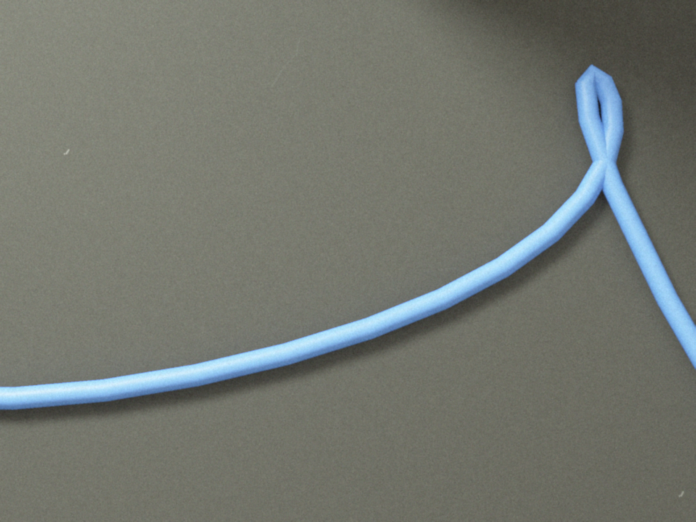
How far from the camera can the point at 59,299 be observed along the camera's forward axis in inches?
12.88

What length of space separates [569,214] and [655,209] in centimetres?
2.5

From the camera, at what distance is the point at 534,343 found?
1.093 feet

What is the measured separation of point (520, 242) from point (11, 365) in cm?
13.3

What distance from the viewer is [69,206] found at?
1.090 feet

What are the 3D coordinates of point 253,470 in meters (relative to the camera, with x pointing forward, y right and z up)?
(0.322, -0.023, -0.052)

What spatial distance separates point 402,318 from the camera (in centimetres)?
32.7

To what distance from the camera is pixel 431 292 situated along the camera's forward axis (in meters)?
0.330

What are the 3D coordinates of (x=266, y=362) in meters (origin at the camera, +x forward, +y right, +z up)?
(0.322, -0.020, -0.025)

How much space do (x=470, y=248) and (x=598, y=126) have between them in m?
0.047

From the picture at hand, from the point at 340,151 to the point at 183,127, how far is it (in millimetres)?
41

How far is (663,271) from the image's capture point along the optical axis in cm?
33.4

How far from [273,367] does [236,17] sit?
95 mm

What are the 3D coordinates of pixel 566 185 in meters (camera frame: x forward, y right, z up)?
(0.343, 0.058, 0.020)

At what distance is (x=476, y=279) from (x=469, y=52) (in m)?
0.063

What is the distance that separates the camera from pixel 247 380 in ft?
1.070

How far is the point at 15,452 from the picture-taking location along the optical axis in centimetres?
31.9

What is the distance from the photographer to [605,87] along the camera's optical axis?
343mm
